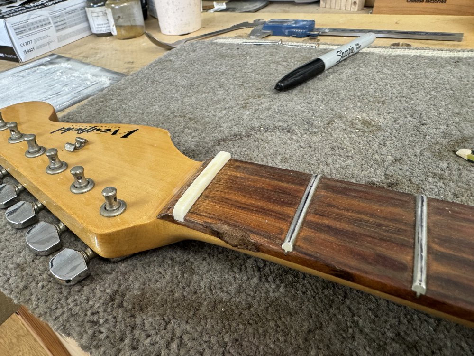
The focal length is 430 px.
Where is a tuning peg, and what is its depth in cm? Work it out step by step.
Location: (71, 265)
Edge pixels: (51, 274), (96, 254)
Apparent span = √((96 − 51)² + (274 − 254)²) = 49 px
True span ≈ 1.8 cm
Distance from the camera = focal length × true span / apparent span = 430 × 1.8 / 49 = 15.8 cm
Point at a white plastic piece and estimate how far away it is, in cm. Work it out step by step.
Location: (199, 186)
Edge pixels: (174, 218), (226, 152)
Apparent span = √((226 − 174)² + (218 − 152)²) = 84 px
True span ≈ 3.3 cm
Distance from the camera = focal length × true span / apparent span = 430 × 3.3 / 84 = 16.9 cm
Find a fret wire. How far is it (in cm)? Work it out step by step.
Location: (420, 246)
Edge pixels: (419, 295), (422, 194)
Apparent span = √((422 − 419)² + (295 − 194)²) = 101 px
True span ≈ 3.2 cm
Distance from the camera = focal length × true span / apparent span = 430 × 3.2 / 101 = 13.6 cm
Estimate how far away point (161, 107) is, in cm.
24.5
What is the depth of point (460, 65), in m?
0.246
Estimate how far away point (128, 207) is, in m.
0.165
